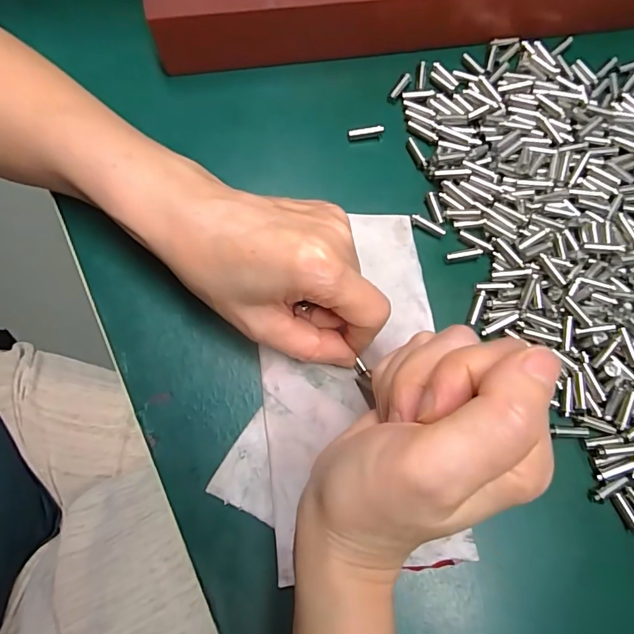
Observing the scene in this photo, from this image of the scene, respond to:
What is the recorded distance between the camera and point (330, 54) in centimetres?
29.2

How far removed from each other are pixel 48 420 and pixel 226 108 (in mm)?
267

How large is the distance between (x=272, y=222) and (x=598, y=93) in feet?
0.819

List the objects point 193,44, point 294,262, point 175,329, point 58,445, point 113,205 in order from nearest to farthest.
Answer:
1. point 294,262
2. point 113,205
3. point 175,329
4. point 193,44
5. point 58,445

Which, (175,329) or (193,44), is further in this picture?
(193,44)

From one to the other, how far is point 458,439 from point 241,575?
13.9 centimetres

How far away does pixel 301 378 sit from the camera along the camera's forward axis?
22.9cm

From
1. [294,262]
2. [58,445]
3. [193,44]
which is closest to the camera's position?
[294,262]

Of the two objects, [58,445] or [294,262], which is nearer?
[294,262]

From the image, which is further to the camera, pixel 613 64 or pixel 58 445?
pixel 58 445

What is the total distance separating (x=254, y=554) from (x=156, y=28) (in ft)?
0.893

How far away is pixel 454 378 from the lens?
0.133 m

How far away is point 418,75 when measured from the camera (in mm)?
287

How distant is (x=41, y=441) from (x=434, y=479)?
1.140 feet

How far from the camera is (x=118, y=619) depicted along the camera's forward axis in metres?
0.272

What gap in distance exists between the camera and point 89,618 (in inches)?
11.02

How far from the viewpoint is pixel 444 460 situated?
113 millimetres

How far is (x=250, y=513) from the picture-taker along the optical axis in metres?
0.209

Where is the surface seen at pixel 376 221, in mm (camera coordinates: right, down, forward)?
(36, -54, 257)

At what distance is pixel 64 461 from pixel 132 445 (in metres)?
0.051

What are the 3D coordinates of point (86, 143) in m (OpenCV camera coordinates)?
(-0.097, -0.074, 0.209)

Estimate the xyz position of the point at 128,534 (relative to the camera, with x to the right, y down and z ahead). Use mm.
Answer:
(-113, 134, 285)

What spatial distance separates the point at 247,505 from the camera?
0.210m
